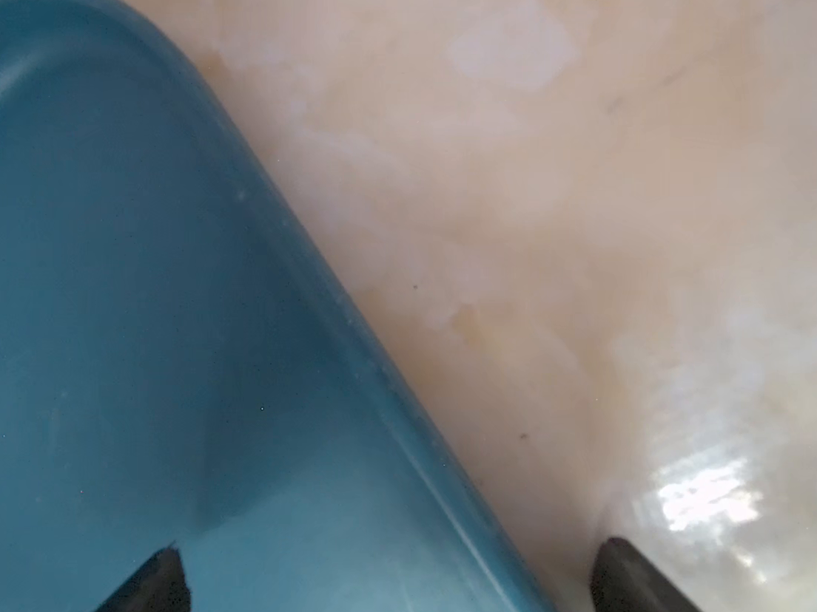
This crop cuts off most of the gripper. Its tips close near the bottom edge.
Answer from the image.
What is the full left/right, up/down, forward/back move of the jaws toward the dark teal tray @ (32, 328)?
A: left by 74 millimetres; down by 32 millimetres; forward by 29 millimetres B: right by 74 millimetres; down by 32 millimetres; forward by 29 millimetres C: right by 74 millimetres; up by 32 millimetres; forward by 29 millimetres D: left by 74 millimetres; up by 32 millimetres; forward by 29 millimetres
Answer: D
